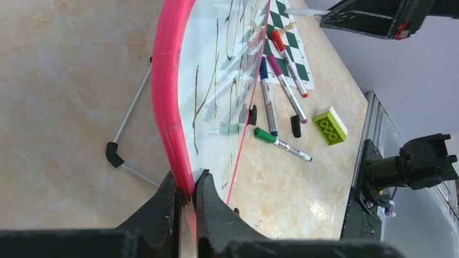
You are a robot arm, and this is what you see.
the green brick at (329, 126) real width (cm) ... 4.5
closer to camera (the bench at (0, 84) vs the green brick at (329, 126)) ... bench
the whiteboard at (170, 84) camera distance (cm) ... 7.7
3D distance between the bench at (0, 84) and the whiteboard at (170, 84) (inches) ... 8.9
